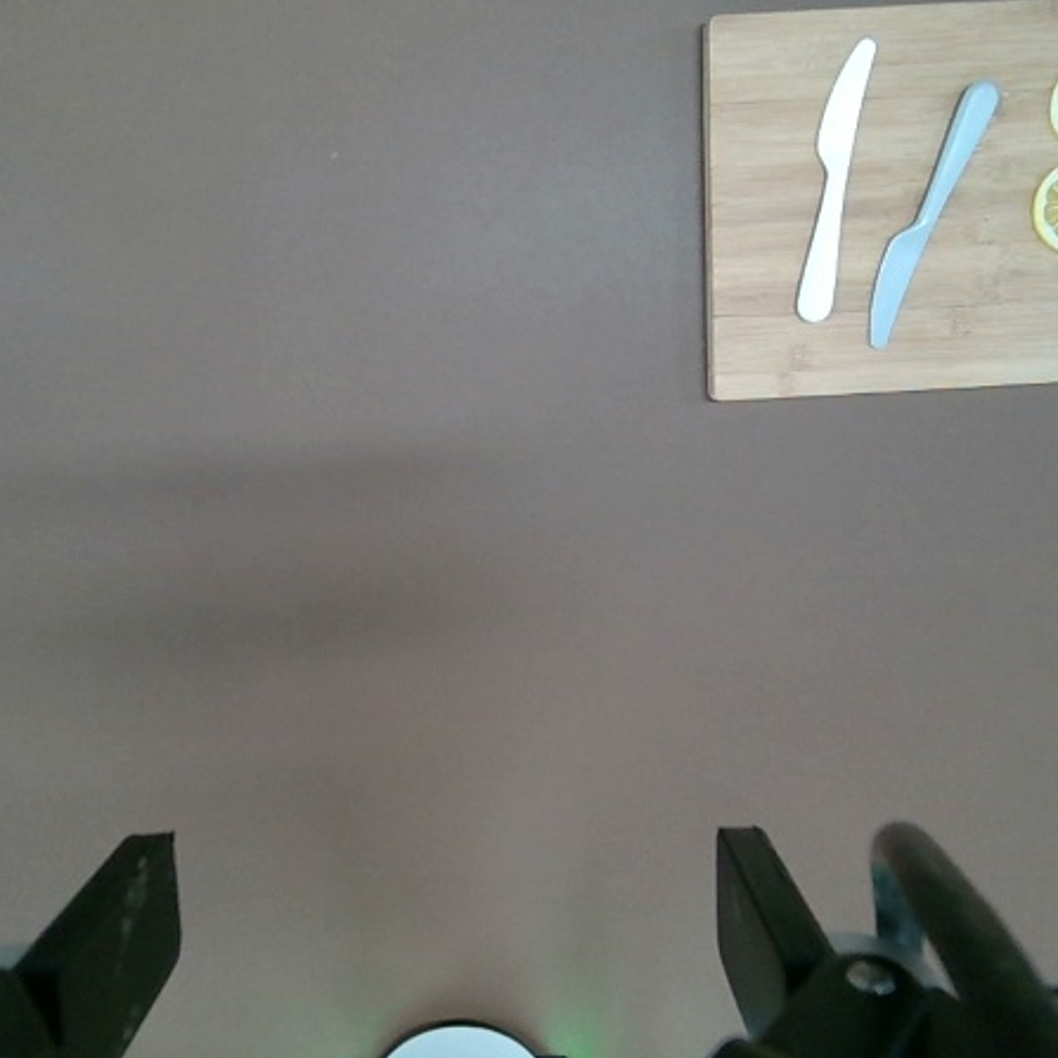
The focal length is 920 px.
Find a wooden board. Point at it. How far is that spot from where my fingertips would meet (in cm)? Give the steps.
Where the fingertips would meet: at (447, 843), depth ≈ 16.4 cm
Wooden board: at (1004, 311), depth ≈ 60.5 cm
Ahead = object depth − fingertip depth = 60.5 − 16.4 = 44.1 cm
Right of the fingertips ≈ 34.2 cm
Down from the fingertips ≈ -19.2 cm
Distance = √(ahead² + right² + down²) = √(44.1² + 34.2² + (-19.2)²) = 59.0 cm
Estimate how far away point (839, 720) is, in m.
0.67
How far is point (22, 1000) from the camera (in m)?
0.10
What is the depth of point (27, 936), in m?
0.69
